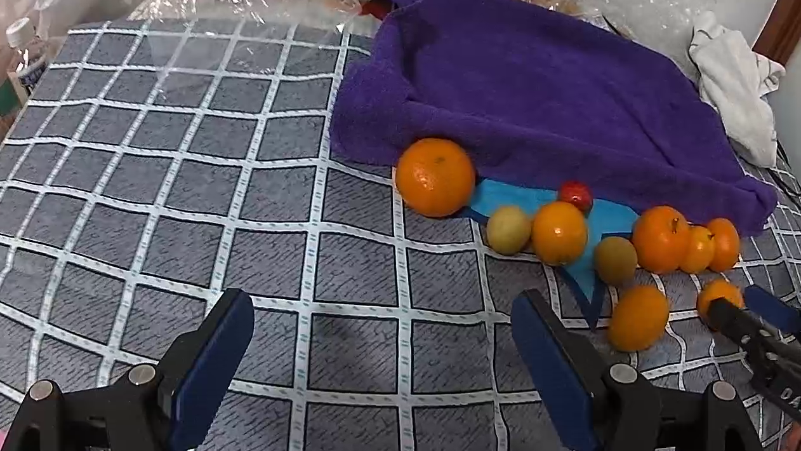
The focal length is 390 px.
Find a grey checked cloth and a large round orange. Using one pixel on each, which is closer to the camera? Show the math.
Grey checked cloth: at (381, 432), depth ≈ 13.2 cm
Large round orange: at (433, 177), depth ≈ 19.1 cm
Compare the depths: 13.2 < 19.1
Answer: grey checked cloth
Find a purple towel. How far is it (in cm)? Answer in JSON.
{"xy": [549, 100], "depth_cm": 28.7}
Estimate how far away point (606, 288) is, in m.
0.19
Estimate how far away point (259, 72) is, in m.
0.26
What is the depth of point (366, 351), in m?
0.15
